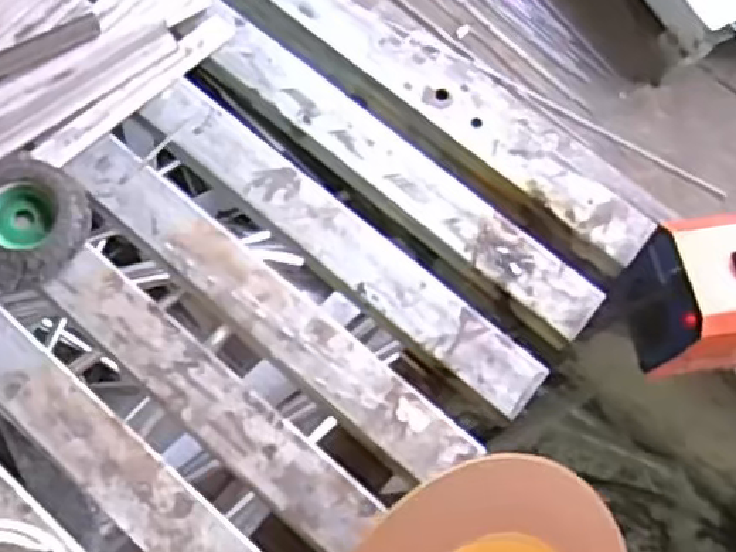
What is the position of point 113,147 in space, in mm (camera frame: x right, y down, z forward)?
(-198, -100, 699)

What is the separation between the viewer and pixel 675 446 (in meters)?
1.519

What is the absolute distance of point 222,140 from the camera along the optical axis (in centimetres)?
71.6

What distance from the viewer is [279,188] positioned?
0.711 meters

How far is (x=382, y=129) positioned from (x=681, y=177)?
86.3cm

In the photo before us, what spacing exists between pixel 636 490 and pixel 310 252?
1.047 meters

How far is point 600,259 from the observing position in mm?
757

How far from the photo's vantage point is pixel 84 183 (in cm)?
68.6

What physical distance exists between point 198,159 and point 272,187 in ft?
0.208

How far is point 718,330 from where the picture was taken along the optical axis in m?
1.063

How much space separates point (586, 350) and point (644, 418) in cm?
13.7

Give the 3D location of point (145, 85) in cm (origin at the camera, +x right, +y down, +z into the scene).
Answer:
(-18.0, -15.3, 71.9)

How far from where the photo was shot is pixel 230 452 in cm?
65.2

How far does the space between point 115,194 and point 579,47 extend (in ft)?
3.405

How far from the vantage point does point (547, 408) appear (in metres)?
1.585

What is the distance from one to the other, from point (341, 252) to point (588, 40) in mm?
978

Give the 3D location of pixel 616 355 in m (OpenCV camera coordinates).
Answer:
(0.365, 0.113, 1.459)

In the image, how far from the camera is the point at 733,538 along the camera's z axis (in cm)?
158.8
